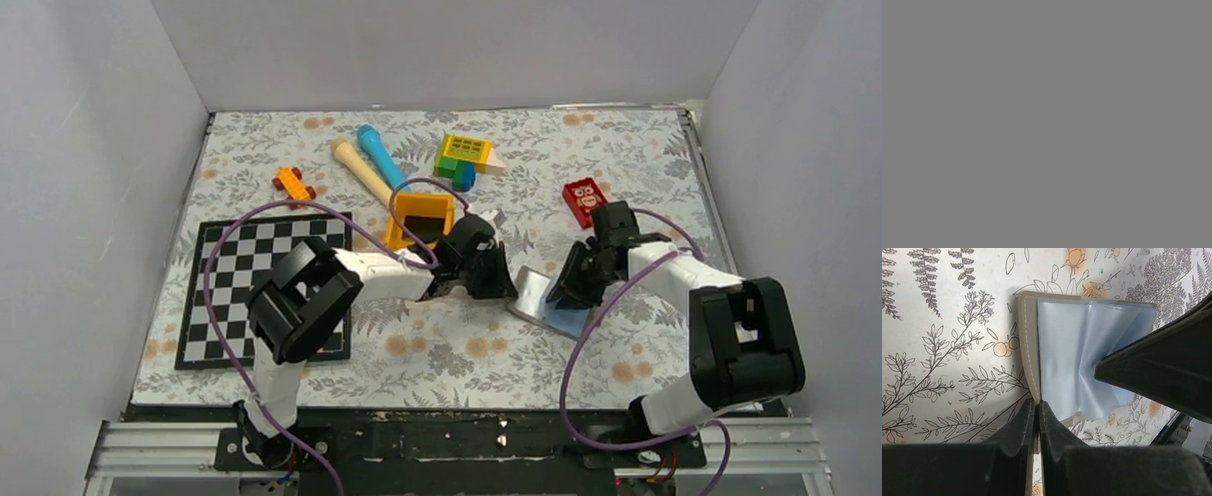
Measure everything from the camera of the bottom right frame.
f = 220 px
Need the camera-distance difference: pixel [1053, 400] minus pixel [926, 441]. No need to be exact.
about 48 mm
Checking: how far is pixel [1053, 400] from the pale blue pockets at [1066, 348]? No need to be exact.
about 39 mm
How far is pixel [1173, 259] located from pixel [1007, 306]? No need to be exact.
about 214 mm
Please tell me the depth of the pale blue pockets at [1066, 348] as seen from the camera. No need to be exact.
about 166 mm
What is the true 3D distance from pixel [1029, 295] to pixel [926, 441]? No need to be exact.
about 104 mm
